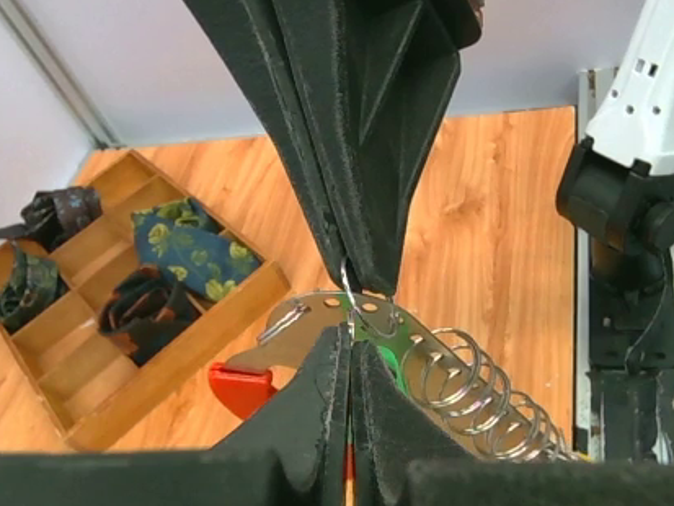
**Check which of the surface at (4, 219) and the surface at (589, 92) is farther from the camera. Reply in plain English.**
That's the surface at (4, 219).

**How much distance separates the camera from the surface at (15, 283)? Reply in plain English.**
About 28.5 inches from the camera.

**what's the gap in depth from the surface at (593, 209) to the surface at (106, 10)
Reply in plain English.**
by 15.0 inches

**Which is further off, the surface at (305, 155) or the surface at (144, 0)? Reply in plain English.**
the surface at (144, 0)

